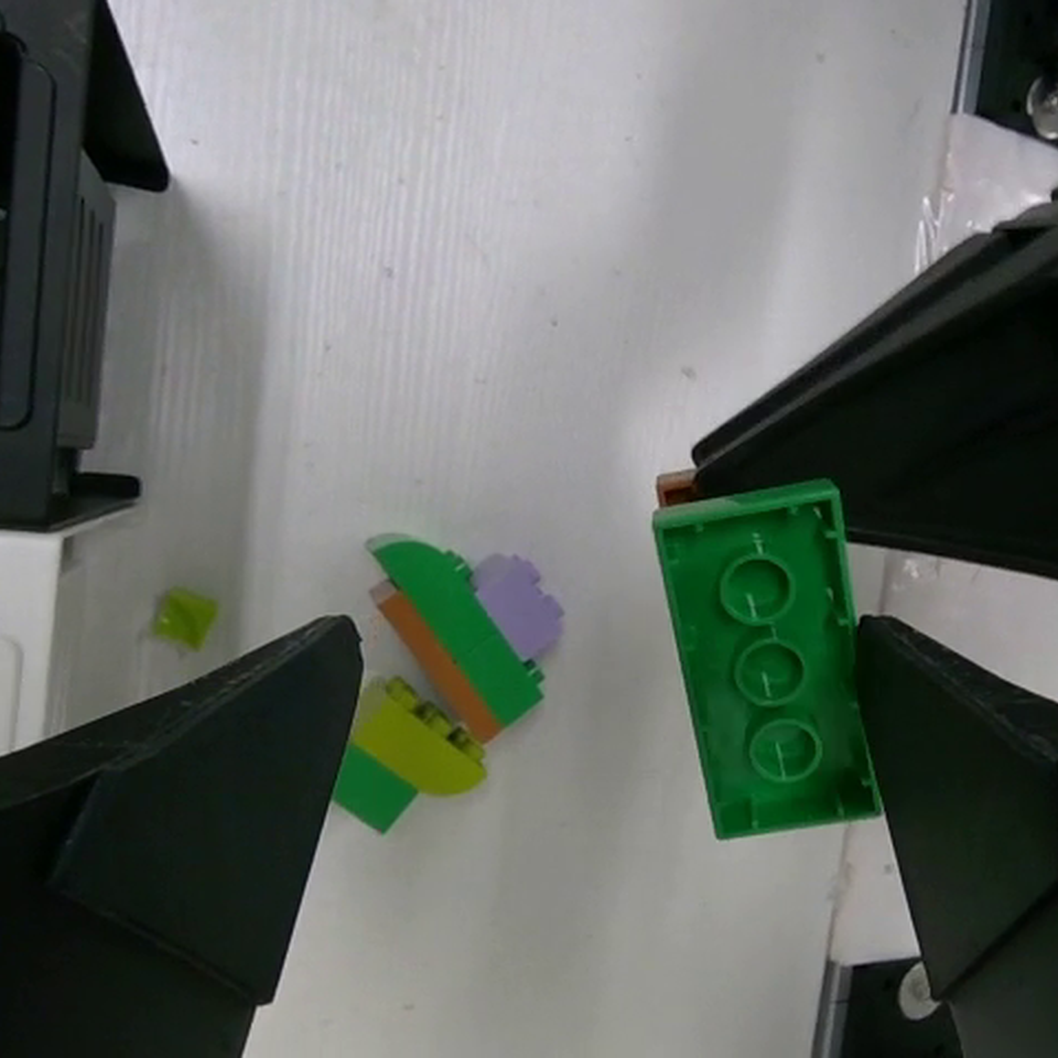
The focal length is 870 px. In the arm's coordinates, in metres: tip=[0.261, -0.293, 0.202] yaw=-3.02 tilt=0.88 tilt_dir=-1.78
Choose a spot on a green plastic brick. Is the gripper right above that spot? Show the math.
Green plastic brick: at (752, 563)
Where the gripper would land: (451, 561)
Offset right in the picture: about 0.025 m
Offset up in the picture: about 0.013 m
Picture right, in the arm's axes = (cos(yaw), sin(yaw)) = (cos(-3.02), sin(-3.02)) = (-0.993, -0.121)
Picture up, in the arm's axes = (-sin(yaw), cos(yaw)) = (0.121, -0.993)
Move = offset right * picture right + offset up * picture up = 0.025 * (-0.993, -0.121) + 0.013 * (0.121, -0.993) = (-0.023, -0.016) m
Target = tip + move = (0.261, -0.293) + (-0.023, -0.016) = (0.238, -0.309) m
Distance to move = sqrt((-0.023)^2 + (-0.016)^2) = 0.028 m
Lined up (within 0.02 m)? 0.028 >= 0.02, so no
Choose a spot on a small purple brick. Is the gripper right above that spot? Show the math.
Small purple brick: at (527, 616)
Where the gripper would land: (451, 561)
Offset right in the picture: about 0.028 m
Offset up in the picture: about -0.021 m
Picture right, in the arm's axes = (cos(yaw), sin(yaw)) = (cos(-3.02), sin(-3.02)) = (-0.993, -0.121)
Picture up, in the arm's axes = (-sin(yaw), cos(yaw)) = (0.121, -0.993)
Move = offset right * picture right + offset up * picture up = 0.028 * (-0.993, -0.121) + (-0.021) * (0.121, -0.993) = (-0.030, 0.017) m
Target = tip + move = (0.261, -0.293) + (-0.030, 0.017) = (0.231, -0.276) m
Distance to move = sqrt((-0.030)^2 + 0.017^2) = 0.034 m
Lined up (within 0.02 m)? 0.034 >= 0.02, so no
